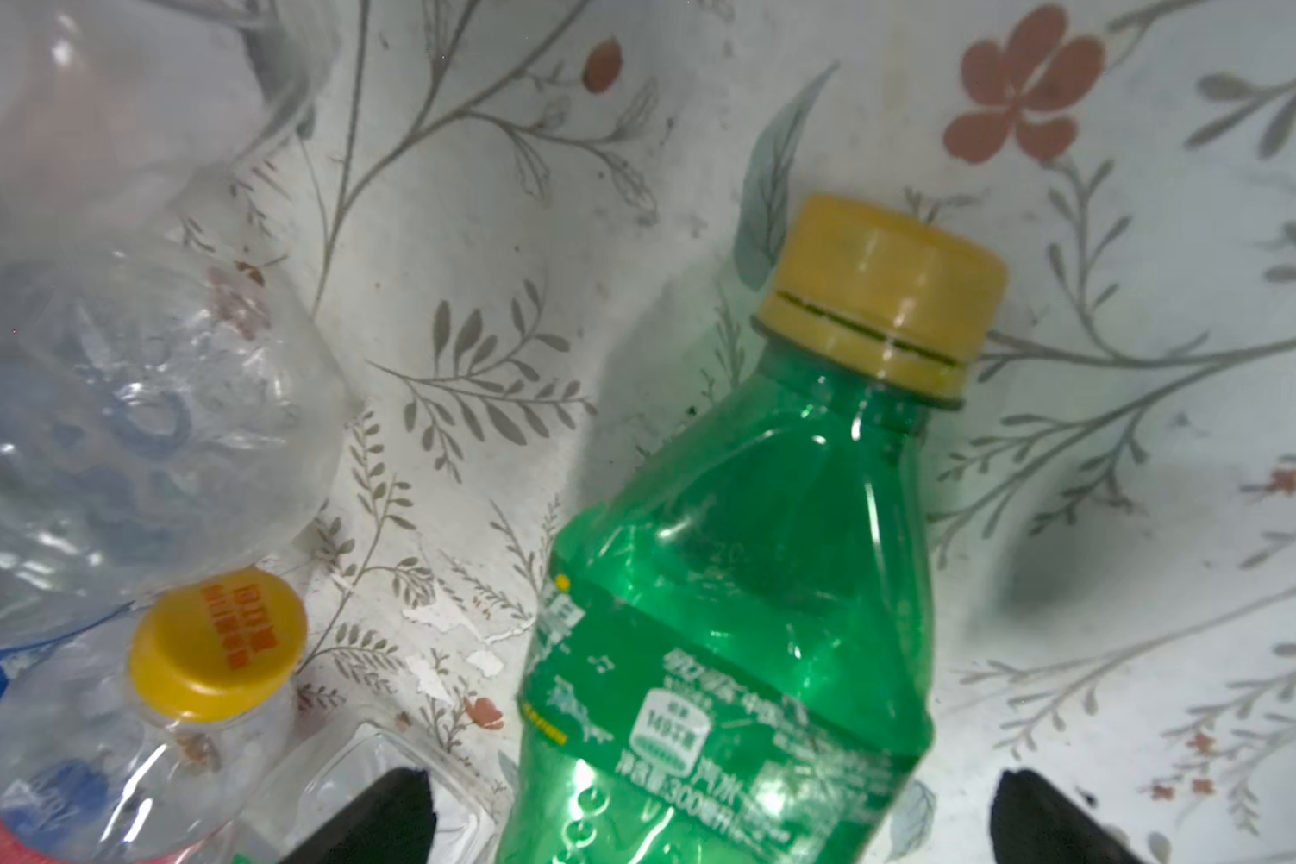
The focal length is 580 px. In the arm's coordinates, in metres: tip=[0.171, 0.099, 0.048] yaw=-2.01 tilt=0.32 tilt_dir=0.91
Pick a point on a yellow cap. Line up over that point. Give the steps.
Yellow cap: at (889, 291)
Spot straight below the gripper: (707, 800)
Error right in the picture ≈ 0.019 m
Error up in the picture ≈ 0.073 m
Picture right, in the arm's axes = (cos(yaw), sin(yaw)) = (cos(-2.01), sin(-2.01)) = (-0.425, -0.905)
Picture up, in the arm's axes = (-sin(yaw), cos(yaw)) = (0.905, -0.425)
Move = error right · picture right + error up · picture up = 0.019 · (-0.425, -0.905) + 0.073 · (0.905, -0.425) = (0.058, -0.048) m
New position = tip + move = (0.171, 0.099) + (0.058, -0.048) = (0.229, 0.051) m
Distance to move = √(0.058² + (-0.048)²) = 0.075 m
Lined up before the move (within 0.02 m)? 0.075 ≥ 0.02, so no
